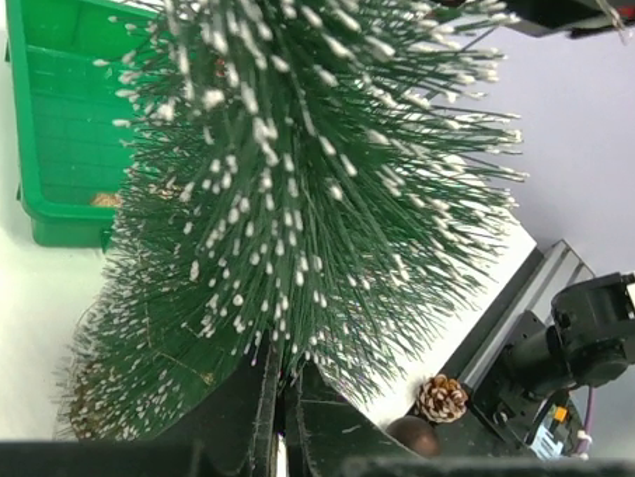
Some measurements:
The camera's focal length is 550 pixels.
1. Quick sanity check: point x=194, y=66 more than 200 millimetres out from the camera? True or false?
False
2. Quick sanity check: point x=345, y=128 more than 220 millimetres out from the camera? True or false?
False
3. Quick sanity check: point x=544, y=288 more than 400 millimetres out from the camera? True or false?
True
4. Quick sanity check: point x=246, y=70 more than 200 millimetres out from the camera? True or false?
False
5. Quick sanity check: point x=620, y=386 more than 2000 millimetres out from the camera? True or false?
False
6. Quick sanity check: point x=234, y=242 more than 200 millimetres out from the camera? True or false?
False
